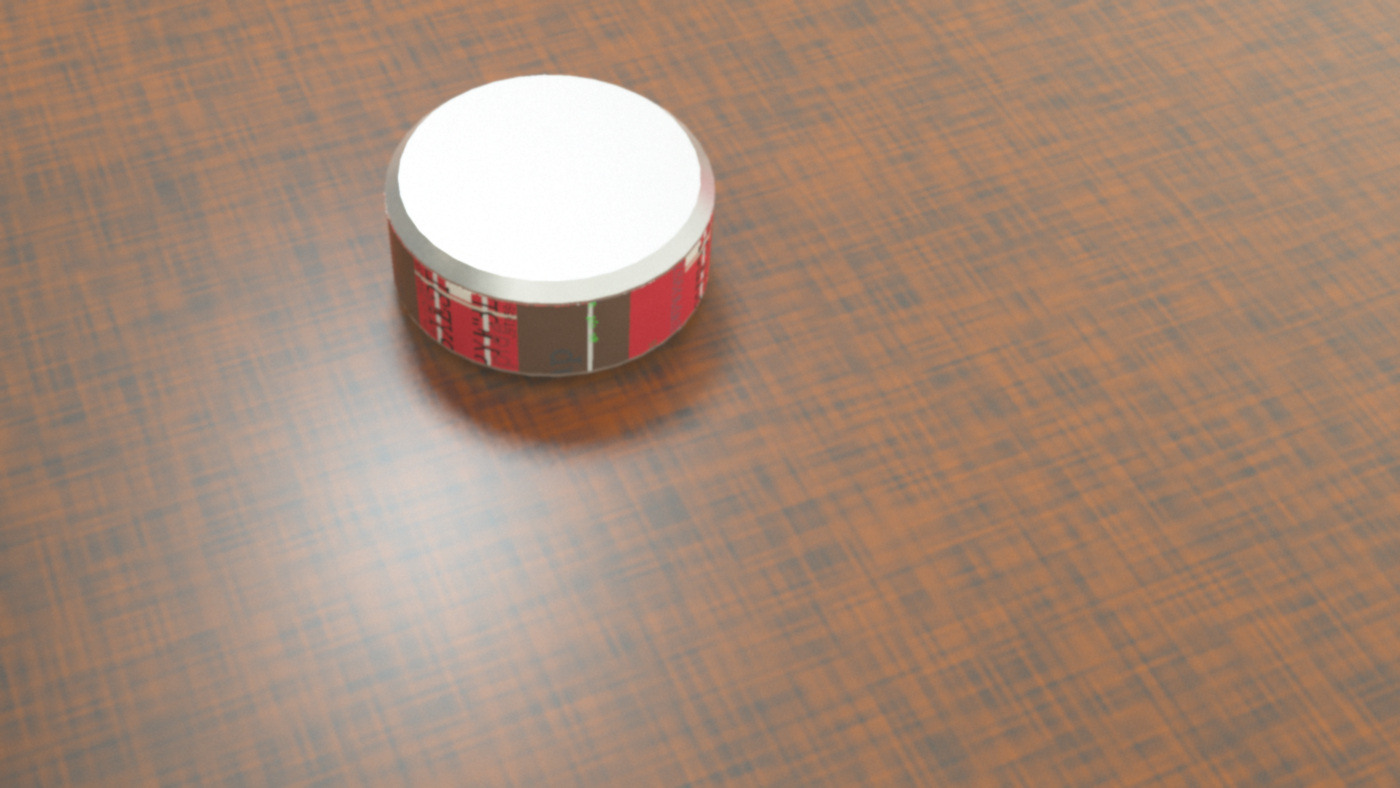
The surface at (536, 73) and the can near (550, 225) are 11 cm apart.
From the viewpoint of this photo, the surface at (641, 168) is 49 cm away.
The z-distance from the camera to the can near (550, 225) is 48 cm.
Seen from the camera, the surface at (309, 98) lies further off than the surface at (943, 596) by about 11 cm.
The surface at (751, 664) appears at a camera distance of 44 cm.
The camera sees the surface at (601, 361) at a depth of 48 cm.
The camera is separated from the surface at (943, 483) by 47 cm.
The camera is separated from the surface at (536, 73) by 57 cm.
